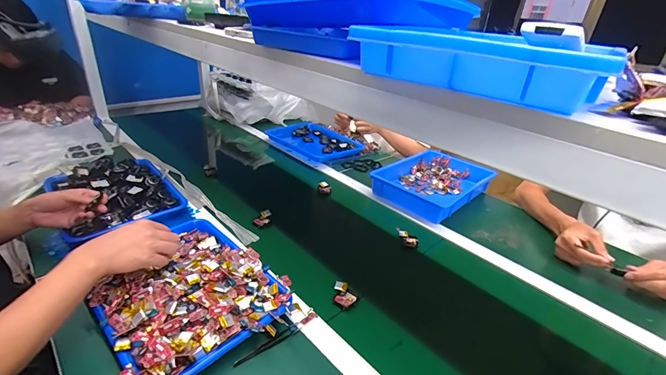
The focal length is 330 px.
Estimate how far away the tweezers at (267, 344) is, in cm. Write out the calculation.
Edges: (233, 366), (297, 326)
True span across the view ≈ 11.9 cm
Span in pixels = sqrt((297 - 233)^2 + (366 - 326)^2) = 75 px
Depth = focal length * true span / span in pixels = 330 * 11.9 / 75 = 52.4 cm
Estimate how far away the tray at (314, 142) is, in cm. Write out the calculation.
Edges: (265, 132), (364, 147)
True span across the view ≈ 38.9 cm
Span in pixels = sqrt((364 - 265)^2 + (147 - 132)^2) = 100 px
Depth = focal length * true span / span in pixels = 330 * 38.9 / 100 = 128.4 cm
